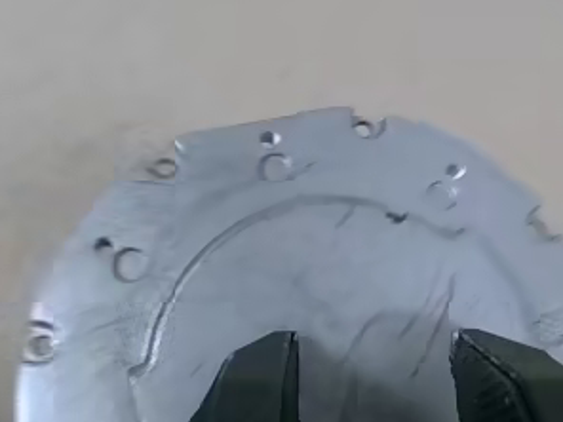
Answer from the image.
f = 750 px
Q: Is the lid at (259, 234) more than 30 cm from where the picture was taken? Reply YES or NO.
A: NO
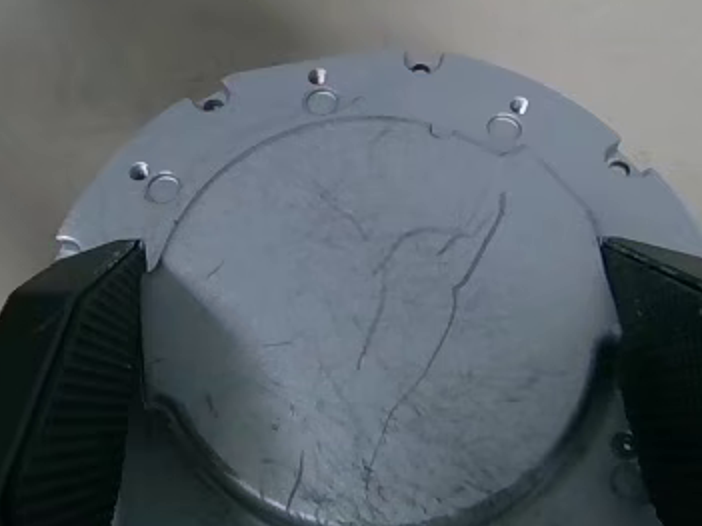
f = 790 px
Q: Is pixel (269, 441) more than 13 cm from where the picture was taken? Reply YES or NO.
A: NO
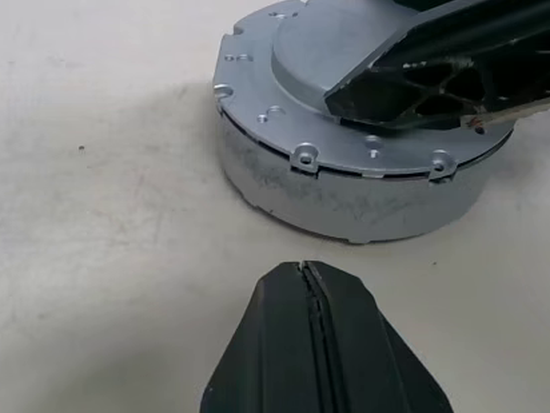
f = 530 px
Q: Is the motor housing at (350, 199) more than 20 cm from where the picture was taken? Reply YES or NO.
A: NO
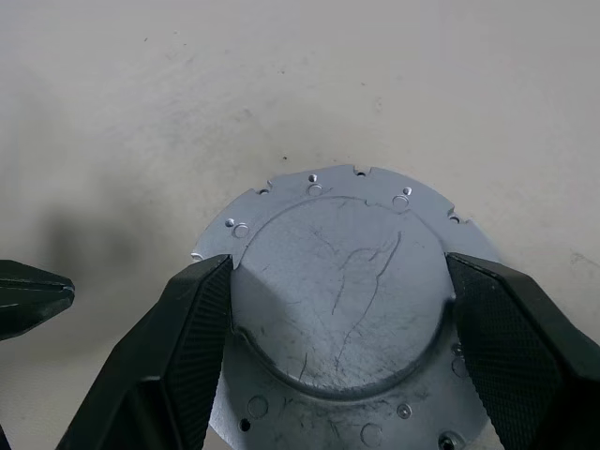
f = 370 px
Q: Is the lid at (342, 308) more than 5 cm from where the picture was taken? Reply YES or NO.
A: YES
